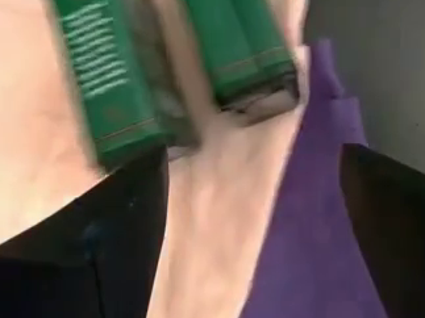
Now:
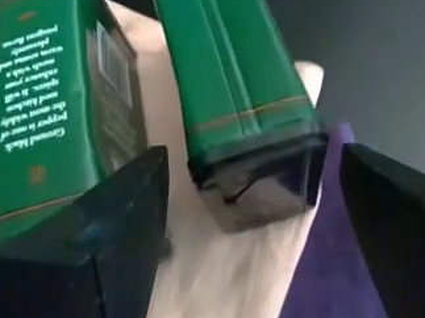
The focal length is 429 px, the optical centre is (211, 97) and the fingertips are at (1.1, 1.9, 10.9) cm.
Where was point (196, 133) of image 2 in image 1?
[215, 75]
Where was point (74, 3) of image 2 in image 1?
out of view
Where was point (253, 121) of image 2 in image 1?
[252, 65]
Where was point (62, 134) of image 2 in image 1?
[124, 83]
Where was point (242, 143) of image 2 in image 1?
[246, 80]
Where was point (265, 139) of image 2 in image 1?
[262, 76]
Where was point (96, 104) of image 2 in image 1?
[141, 55]
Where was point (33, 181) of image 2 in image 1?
[111, 117]
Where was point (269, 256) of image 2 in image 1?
[272, 140]
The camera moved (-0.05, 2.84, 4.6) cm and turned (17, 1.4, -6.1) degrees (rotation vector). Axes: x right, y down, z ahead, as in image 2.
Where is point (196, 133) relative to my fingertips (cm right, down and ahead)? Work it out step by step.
In image 1: (215, 75)
Lens distortion: small
Corrected for the turn = (215, 75) rotated by (-17, -1.4, 6.1) degrees = (200, 204)
Parallax in y = 204 - 133 = 71 px
Pixels from centre = 204 - 97 = 107 px
Depth = (focal length × move down - pixels from centre × move ahead) / parallax = (429 × 2.84 - 107 × 4.6) / 71 = (1218.36 - 492.2) / 71 = 726.16 / 71 = 10.2 cm
Right of the camera = (x - centre x) × depth / focal length = (196 - 211) × 10.2 / 429 = -0.4 cm
Down from the camera = (y - centre y) × depth / focal length = (133 - 97) × 10.2 / 429 = 0.9 cm
Offset = (right, down, depth) - fingertips = (-0.4, 0.9, 10.2) - (1.1, 1.9, 10.9) = (-1.5, -1.0, -0.7) cm
Is that point where the fingertips would close? maybe
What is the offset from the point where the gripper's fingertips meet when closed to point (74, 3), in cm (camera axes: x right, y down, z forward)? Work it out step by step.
In image 1: out of view, so can't triangulate
Depth by eye ≈ 12.6 cm
Right of the camera = (x - centre x) × depth / focal length = (74 - 211) × 12.6 / 429 = -4.0 cm
Down from the camera = (y - centre y) × depth / focal length = (3 - 97) × 12.6 / 429 = -2.8 cm
Offset = (right, down, depth) - fingertips = (-4.0, -2.8, 12.6) - (1.1, 1.9, 10.9) = (-5.1, -4.7, 1.7) cm
Is that point where the fingertips would close? no
